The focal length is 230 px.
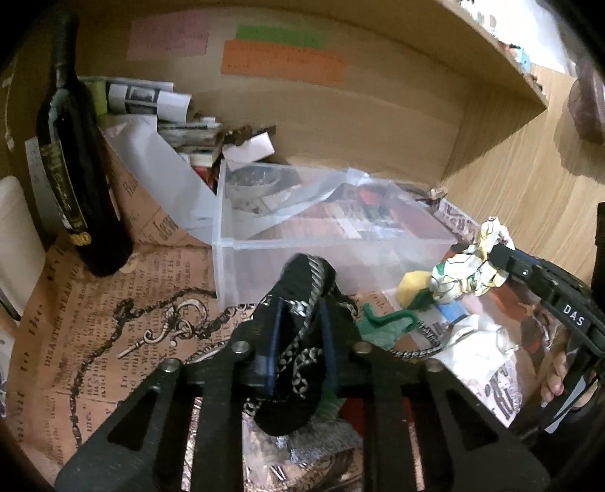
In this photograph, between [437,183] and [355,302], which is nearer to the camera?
[355,302]

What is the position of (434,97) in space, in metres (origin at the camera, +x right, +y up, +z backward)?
(0.280, 0.312, -0.358)

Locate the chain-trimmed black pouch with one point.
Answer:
[302, 298]

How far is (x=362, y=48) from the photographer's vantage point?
28.7cm

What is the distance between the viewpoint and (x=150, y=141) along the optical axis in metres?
0.206

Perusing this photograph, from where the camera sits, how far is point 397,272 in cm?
23.2

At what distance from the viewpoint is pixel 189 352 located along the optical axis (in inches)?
6.09

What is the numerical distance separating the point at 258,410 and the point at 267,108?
1.306ft

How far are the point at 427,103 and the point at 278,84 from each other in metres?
0.306

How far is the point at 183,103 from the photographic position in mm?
201

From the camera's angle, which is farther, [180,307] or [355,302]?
[355,302]

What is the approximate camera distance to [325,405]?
0.363ft

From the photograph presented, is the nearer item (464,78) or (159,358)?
(159,358)

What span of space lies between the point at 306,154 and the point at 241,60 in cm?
21.1

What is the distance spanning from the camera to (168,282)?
8.07 inches

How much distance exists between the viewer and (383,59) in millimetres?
303

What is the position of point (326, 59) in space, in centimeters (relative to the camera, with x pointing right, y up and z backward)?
(4.1, 31.0, -29.6)

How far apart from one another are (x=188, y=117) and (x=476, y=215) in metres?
0.567
